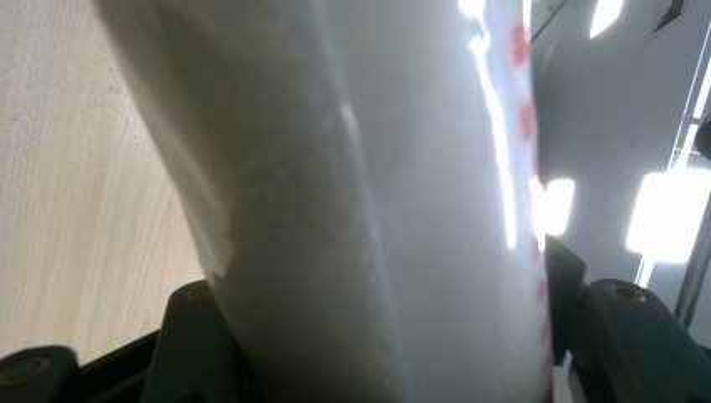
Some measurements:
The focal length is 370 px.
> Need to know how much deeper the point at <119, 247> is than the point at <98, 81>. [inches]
1.7
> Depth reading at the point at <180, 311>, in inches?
2.7
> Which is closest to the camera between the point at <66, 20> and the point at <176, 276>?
point at <66, 20>
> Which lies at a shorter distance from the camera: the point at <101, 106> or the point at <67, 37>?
point at <67, 37>
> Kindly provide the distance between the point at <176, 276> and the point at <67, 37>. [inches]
7.7
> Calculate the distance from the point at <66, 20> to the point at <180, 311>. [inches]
6.6
